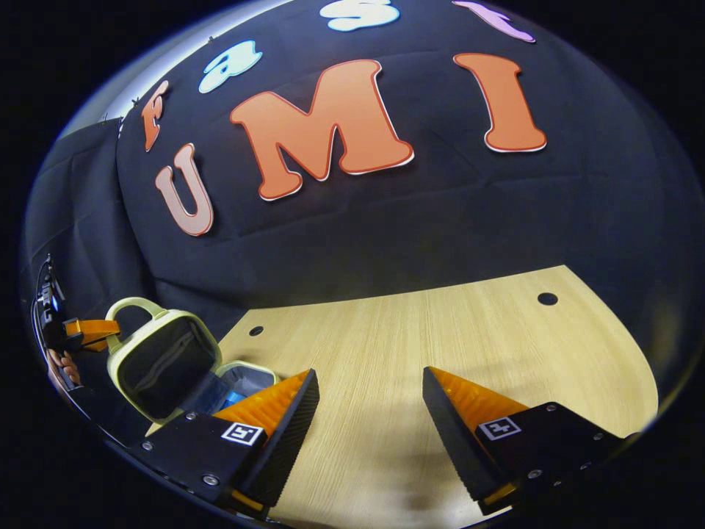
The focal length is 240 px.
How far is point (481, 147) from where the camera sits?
14.33 inches

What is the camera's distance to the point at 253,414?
0.085m

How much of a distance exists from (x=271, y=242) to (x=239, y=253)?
127 mm

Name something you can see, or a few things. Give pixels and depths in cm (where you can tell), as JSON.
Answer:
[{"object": "pale yellow suitcase", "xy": [167, 360]}, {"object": "wooden table", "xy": [449, 353], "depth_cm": 40.9}]

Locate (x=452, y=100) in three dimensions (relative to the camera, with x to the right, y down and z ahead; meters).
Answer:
(0.187, -0.365, 0.319)

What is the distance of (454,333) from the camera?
45.4 centimetres

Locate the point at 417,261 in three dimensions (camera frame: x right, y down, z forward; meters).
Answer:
(0.158, -0.010, 0.560)

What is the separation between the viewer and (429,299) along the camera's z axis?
1.933 feet

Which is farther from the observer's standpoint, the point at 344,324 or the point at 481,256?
the point at 344,324

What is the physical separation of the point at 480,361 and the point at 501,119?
543 mm

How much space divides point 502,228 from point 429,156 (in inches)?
9.82

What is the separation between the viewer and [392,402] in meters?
0.345

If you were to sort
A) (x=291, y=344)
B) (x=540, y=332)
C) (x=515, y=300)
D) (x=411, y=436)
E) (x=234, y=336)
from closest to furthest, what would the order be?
1. (x=411, y=436)
2. (x=540, y=332)
3. (x=515, y=300)
4. (x=291, y=344)
5. (x=234, y=336)

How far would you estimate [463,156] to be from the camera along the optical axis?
0.385m

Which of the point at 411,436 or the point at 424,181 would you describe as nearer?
the point at 411,436

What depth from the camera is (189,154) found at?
1.579 feet

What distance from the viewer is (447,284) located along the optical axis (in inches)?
23.05

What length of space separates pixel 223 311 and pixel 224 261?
0.943 feet
